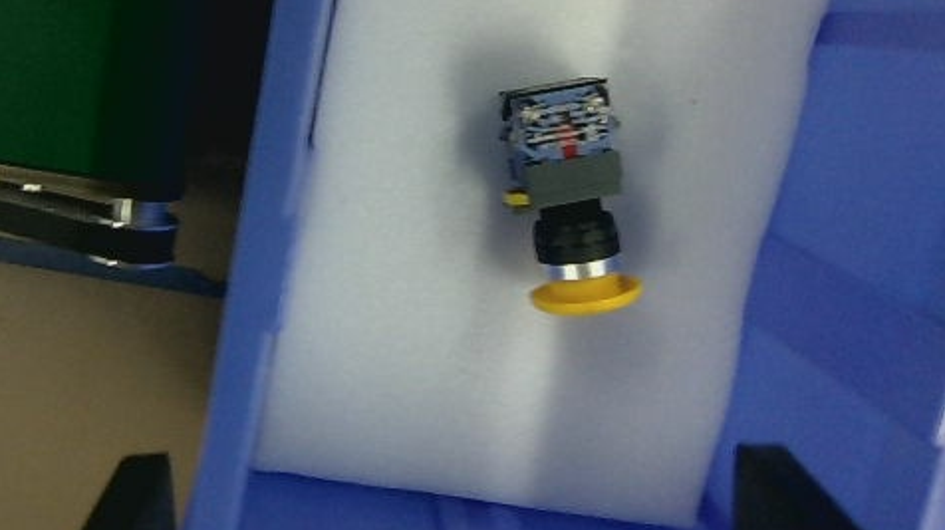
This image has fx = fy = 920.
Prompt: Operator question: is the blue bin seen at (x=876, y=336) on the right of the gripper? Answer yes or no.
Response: yes

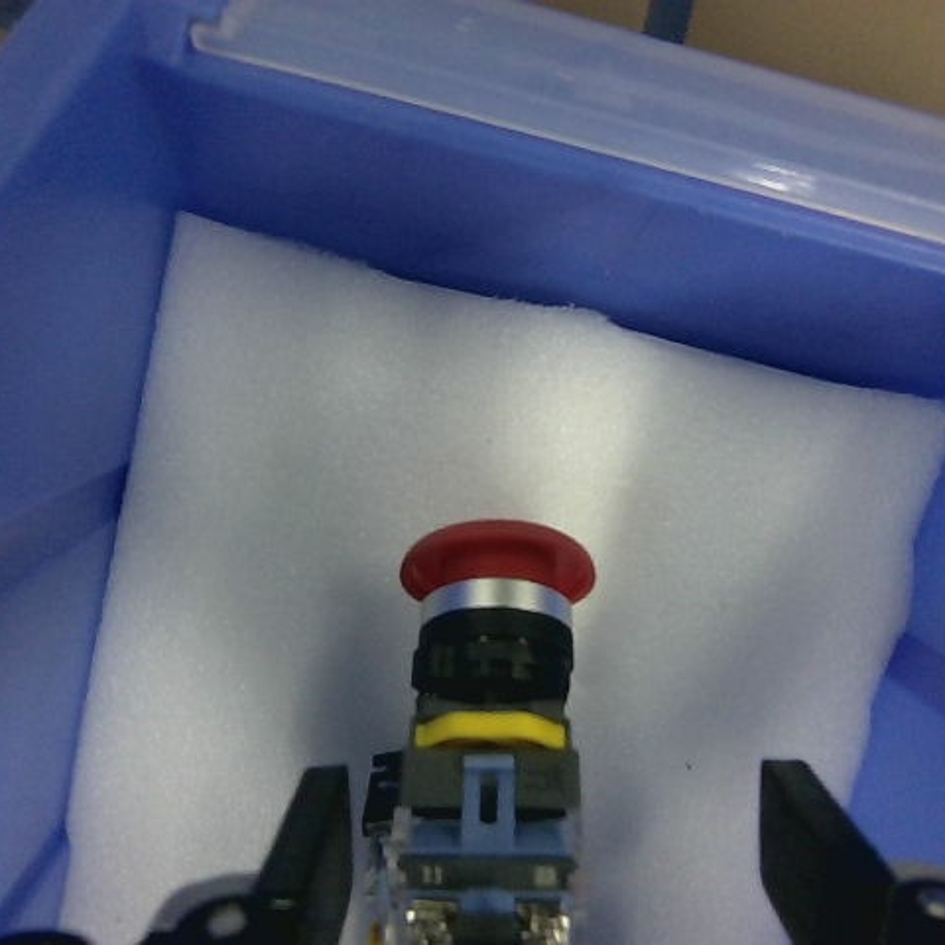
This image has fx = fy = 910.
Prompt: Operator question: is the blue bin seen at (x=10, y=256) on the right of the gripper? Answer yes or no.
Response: no

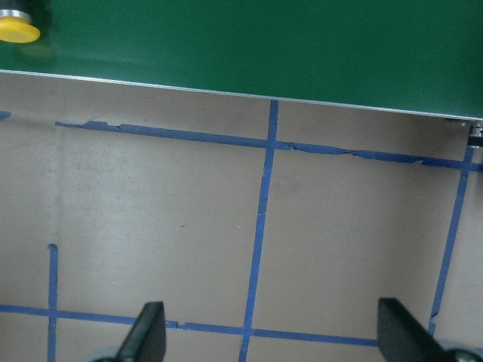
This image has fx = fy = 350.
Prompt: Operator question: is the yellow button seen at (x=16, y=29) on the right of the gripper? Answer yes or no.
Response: no

